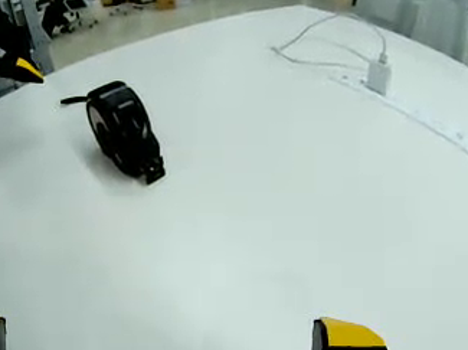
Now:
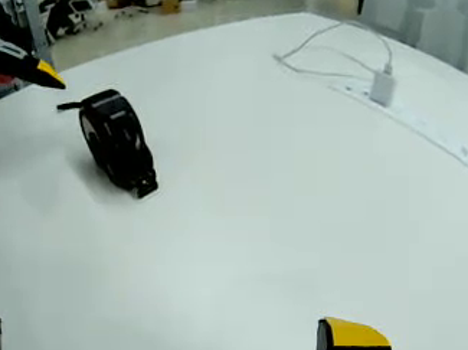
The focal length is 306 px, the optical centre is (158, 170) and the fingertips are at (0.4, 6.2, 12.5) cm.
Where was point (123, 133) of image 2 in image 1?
[131, 121]
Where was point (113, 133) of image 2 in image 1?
[121, 122]
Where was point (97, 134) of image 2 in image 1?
[105, 124]
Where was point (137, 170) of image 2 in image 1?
[145, 158]
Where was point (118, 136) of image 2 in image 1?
[127, 124]
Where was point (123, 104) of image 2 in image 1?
[130, 94]
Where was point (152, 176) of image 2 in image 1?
[159, 163]
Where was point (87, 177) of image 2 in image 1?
[95, 166]
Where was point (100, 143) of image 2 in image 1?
[108, 132]
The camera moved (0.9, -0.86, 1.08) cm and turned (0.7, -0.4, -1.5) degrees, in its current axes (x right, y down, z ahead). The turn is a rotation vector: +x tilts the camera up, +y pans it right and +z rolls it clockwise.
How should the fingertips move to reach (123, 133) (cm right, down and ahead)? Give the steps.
Match in image 1: (131, 121)
Lens distortion: too large to triangulate
Depth ≈ 27.4 cm
Right of the camera = (x - centre x) * depth / focal length = (123 - 158) * 27.4 / 306 = -3.1 cm
Down from the camera = (y - centre y) * depth / focal length = (133 - 170) * 27.4 / 306 = -3.3 cm
From the fingertips = (right, down, depth) - fingertips = (-3.1, -3.3, 27.4) - (0.4, 6.2, 12.5) = (-3.5, -9.5, 14.9) cm
If I closed now, would that point be between the fingertips? no
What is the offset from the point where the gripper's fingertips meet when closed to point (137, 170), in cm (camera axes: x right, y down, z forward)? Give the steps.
Match in image 1: (145, 158)
Lens distortion: small
Corrected for the turn = (145, 158) rotated by (-0.7, 0.4, 1.5) degrees = (147, 161)
Disparity in x = 147 - 137 = 10 px
Pixels from centre = 147 - 158 = -11 px
Depth = (focal length * move right - pixels from centre * move ahead) / disparity = (306 * 0.9 - (-11) * 1.08) / 10 = (275.4 - (-11.88)) / 10 = 287.28 / 10 = 28.7 cm
Right of the camera = (x - centre x) * depth / focal length = (137 - 158) * 28.7 / 306 = -2.0 cm
Down from the camera = (y - centre y) * depth / focal length = (170 - 170) * 28.7 / 306 = 0.0 cm
From the fingertips = (right, down, depth) - fingertips = (-2.0, 0.0, 28.7) - (0.4, 6.2, 12.5) = (-2.4, -6.2, 16.2) cm
If I closed now, would that point be between the fingertips? no
